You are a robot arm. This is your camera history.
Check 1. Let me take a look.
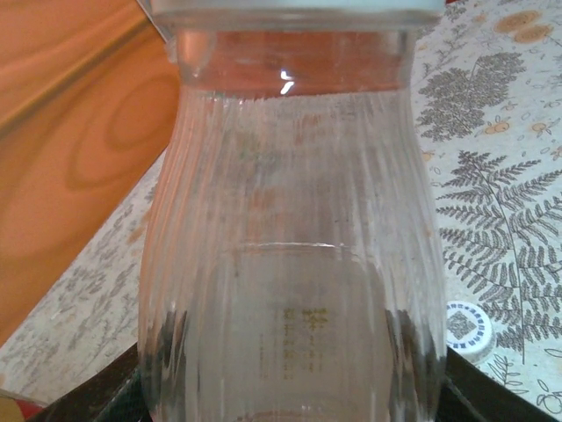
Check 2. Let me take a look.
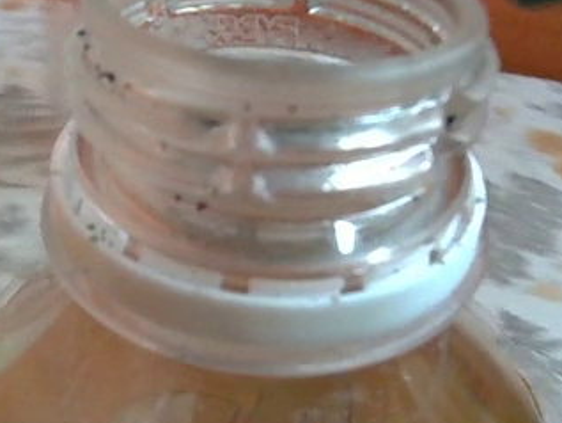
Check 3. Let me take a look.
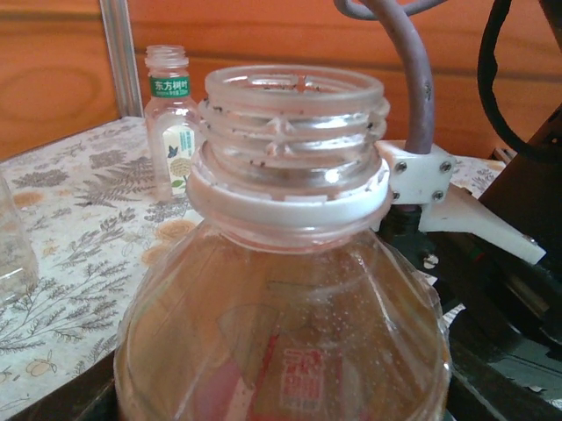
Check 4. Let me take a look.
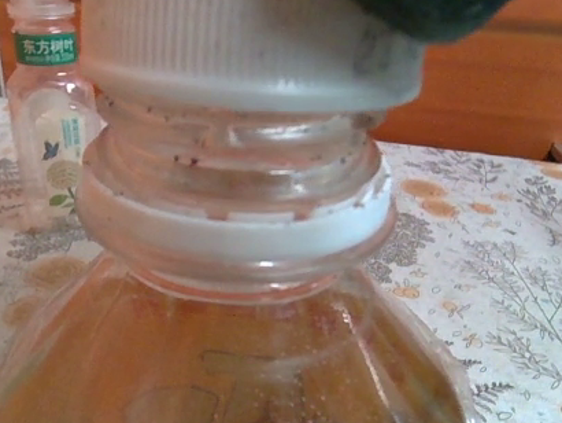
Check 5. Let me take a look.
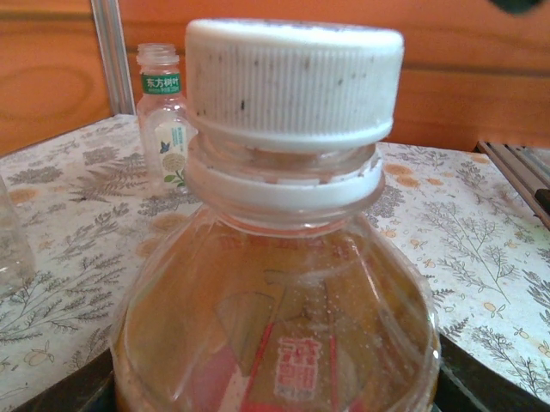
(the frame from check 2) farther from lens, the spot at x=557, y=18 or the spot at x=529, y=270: spot at x=557, y=18
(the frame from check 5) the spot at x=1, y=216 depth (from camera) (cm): 29.4
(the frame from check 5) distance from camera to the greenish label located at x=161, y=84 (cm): 33.5
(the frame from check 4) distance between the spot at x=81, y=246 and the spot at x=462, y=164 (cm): 39.3
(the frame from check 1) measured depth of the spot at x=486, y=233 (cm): 20.9
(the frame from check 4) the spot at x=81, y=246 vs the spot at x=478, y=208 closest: spot at x=81, y=246
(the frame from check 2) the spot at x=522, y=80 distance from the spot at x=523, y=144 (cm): 12.5
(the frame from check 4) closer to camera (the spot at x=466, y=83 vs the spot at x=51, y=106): spot at x=51, y=106
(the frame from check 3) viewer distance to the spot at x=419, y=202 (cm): 11.8
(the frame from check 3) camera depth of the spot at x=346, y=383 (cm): 6.5
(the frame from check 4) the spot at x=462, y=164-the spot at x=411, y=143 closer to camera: spot at x=462, y=164
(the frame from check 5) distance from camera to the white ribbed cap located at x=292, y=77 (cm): 5.6
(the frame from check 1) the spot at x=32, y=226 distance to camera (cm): 50.4
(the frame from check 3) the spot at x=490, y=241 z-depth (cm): 12.8
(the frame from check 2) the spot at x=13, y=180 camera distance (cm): 39.2
